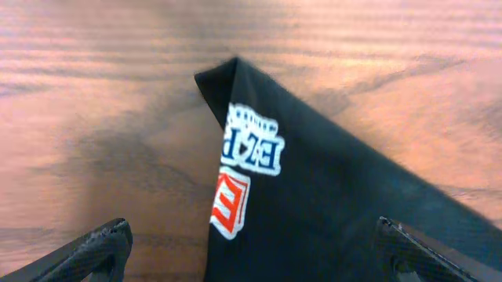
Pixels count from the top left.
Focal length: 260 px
Are you pointing at the black garment @ (x=314, y=208) closely enough that the miss is under 5 centimetres? (Y/N) Answer: Y.
